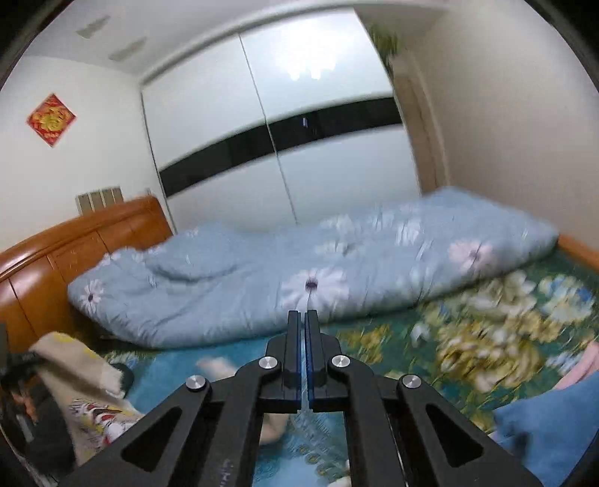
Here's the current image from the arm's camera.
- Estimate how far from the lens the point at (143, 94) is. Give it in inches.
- 55.0 in.
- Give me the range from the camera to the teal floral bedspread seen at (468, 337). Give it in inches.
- I'd estimate 13.1 in.
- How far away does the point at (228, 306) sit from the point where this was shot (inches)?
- Somewhere near 26.1 in.
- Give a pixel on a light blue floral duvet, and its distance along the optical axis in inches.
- (300, 277), 25.8 in
